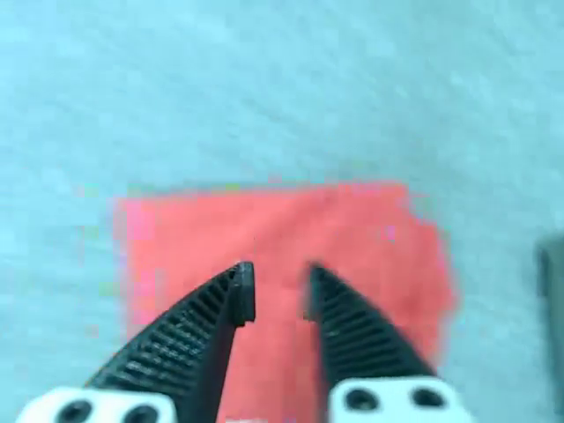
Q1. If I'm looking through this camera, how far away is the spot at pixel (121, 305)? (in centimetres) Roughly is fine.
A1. Depth: 22 cm.

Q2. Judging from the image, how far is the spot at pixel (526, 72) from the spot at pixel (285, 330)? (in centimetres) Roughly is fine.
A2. About 23 cm.

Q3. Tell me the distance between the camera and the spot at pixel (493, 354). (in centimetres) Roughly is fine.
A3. Somewhere near 26 cm.

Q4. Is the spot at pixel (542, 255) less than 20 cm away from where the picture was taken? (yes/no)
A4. No

